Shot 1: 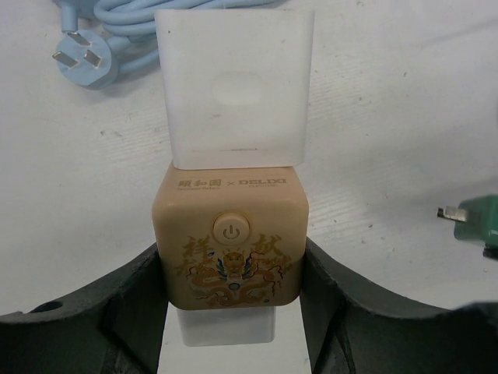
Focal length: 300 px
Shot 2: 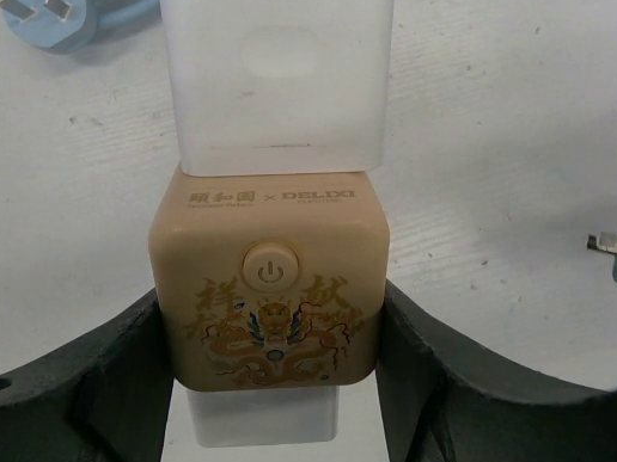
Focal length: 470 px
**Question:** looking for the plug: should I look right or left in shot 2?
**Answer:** left

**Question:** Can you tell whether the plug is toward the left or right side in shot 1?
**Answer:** left

